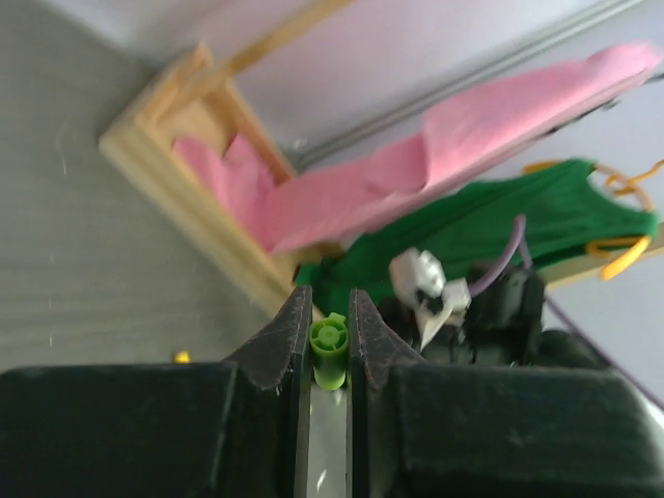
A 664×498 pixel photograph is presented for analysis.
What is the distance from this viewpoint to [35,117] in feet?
1.105

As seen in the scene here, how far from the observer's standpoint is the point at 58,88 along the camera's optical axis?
369 millimetres

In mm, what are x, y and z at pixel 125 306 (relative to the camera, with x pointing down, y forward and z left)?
(48, 349, 179)

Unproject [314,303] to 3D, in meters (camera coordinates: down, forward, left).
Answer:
(0.083, 0.641, 0.027)

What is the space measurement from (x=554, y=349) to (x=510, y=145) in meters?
0.195

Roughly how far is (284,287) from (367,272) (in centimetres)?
19.9

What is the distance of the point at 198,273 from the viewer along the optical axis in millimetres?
451

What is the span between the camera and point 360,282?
64.0 cm

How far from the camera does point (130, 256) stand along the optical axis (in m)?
0.373

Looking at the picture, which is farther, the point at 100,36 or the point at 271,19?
the point at 271,19

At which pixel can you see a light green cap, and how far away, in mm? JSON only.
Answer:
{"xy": [330, 350], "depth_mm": 114}

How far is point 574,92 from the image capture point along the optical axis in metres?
0.308

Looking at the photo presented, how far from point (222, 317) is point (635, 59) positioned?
446 mm

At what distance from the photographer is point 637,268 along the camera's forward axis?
664mm

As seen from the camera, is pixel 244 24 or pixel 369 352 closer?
pixel 369 352

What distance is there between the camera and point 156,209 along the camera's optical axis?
426 millimetres

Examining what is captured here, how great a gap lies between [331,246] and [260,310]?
10.08 inches

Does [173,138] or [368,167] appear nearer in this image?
[368,167]
